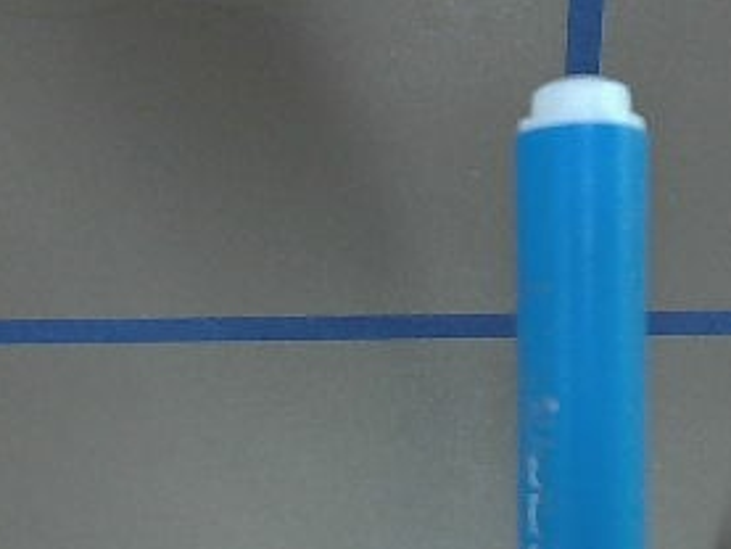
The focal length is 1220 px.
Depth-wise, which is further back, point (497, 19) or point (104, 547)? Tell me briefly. Point (104, 547) is further away.
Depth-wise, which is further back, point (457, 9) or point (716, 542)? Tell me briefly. Point (716, 542) is further away.
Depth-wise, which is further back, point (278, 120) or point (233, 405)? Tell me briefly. Point (233, 405) is further away.
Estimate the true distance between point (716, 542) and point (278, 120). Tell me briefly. Approximately 24.0 cm.
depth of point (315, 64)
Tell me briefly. The depth is 35.9 cm.
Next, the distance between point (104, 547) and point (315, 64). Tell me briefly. ~22.5 cm
